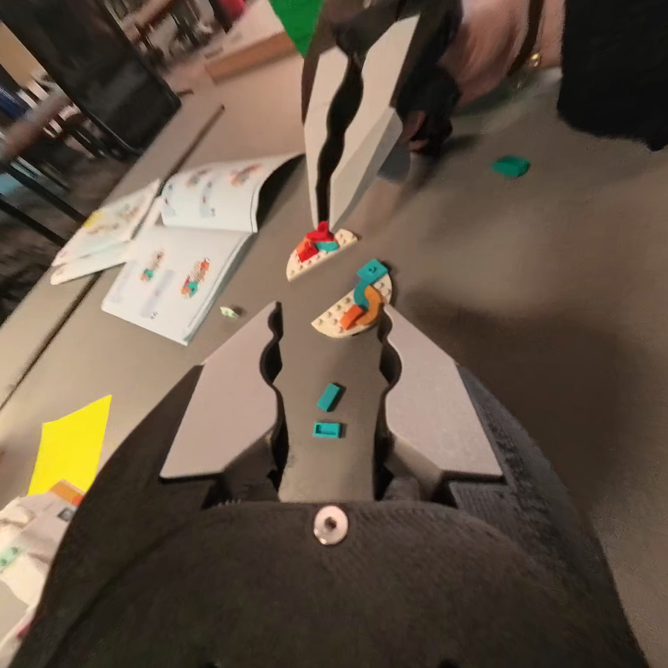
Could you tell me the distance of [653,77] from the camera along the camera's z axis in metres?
0.146

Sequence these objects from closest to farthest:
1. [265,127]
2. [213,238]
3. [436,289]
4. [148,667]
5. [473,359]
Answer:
1. [148,667]
2. [473,359]
3. [436,289]
4. [213,238]
5. [265,127]

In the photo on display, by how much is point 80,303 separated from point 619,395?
51.2cm

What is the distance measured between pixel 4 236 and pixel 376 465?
16.600ft

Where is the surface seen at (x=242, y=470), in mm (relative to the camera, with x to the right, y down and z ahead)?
(-21, 31, 64)

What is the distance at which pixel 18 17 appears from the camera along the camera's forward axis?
1.159m

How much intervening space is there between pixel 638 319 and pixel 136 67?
2378 millimetres

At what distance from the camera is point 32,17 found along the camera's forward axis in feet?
3.901

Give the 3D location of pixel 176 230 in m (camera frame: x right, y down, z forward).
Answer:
(-0.183, -0.120, 0.326)

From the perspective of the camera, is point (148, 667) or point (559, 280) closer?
point (148, 667)

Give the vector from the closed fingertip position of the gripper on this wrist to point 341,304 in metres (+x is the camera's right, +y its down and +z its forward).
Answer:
(0.005, -0.006, 0.047)

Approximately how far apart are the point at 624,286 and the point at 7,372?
0.592 metres

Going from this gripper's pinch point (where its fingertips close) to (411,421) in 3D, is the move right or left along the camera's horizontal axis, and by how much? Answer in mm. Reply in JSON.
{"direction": "right", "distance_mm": 20}

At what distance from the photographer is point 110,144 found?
1614 millimetres

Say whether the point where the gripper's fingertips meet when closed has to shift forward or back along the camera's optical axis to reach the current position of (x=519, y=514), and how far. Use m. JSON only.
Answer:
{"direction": "back", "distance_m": 0.097}

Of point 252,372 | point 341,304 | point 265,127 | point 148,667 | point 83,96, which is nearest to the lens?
point 148,667

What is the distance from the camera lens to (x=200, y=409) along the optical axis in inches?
3.02

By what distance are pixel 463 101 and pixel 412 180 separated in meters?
0.058

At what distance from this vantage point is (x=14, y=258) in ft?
8.628

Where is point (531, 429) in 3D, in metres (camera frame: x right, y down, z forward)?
(0.091, 0.044, 0.129)

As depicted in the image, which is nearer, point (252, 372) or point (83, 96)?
point (252, 372)

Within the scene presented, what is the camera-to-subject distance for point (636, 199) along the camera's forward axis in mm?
156

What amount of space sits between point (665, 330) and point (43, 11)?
2246 millimetres

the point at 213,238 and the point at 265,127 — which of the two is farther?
the point at 265,127

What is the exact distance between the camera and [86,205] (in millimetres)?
2756

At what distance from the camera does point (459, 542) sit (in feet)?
0.158

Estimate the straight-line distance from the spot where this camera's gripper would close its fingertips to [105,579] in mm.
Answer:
125
